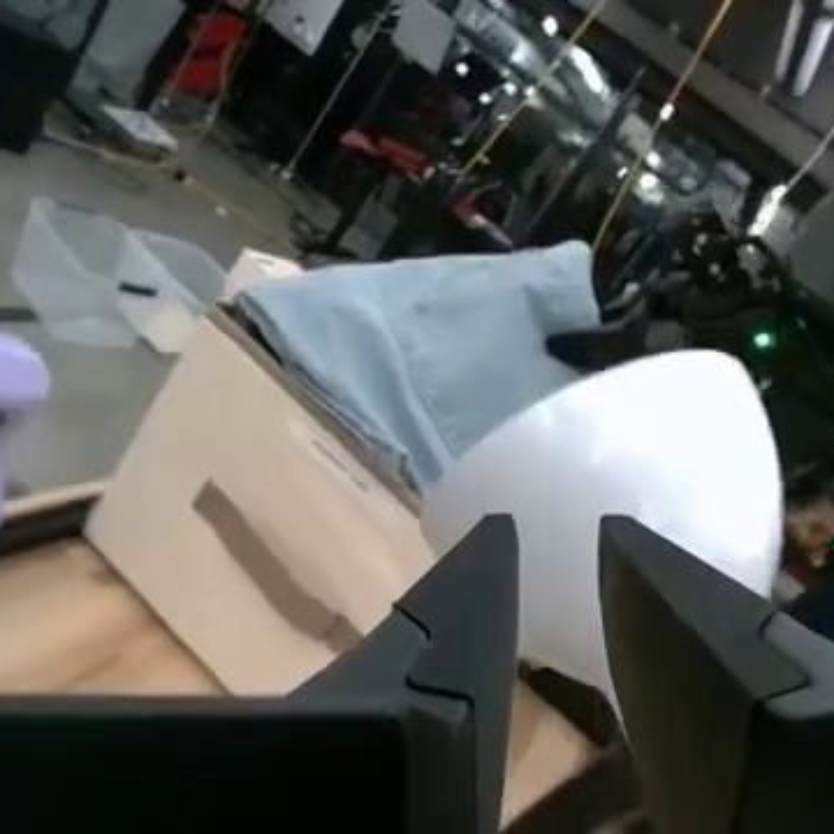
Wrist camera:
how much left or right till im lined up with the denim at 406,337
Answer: Probably 6.6 cm left.
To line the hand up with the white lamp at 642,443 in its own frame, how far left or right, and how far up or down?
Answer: Shift 3.6 cm right and 2.5 cm down.
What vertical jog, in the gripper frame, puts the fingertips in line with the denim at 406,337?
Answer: Go 7.0 cm down.
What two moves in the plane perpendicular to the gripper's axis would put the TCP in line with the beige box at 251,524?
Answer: Move 16.2 cm left and 17.3 cm down.
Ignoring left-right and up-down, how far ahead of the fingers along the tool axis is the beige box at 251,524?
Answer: Estimated 34.2 cm.
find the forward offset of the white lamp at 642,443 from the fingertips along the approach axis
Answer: Still 10.9 cm.
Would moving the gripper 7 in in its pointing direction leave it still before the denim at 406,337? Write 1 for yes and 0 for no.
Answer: 1
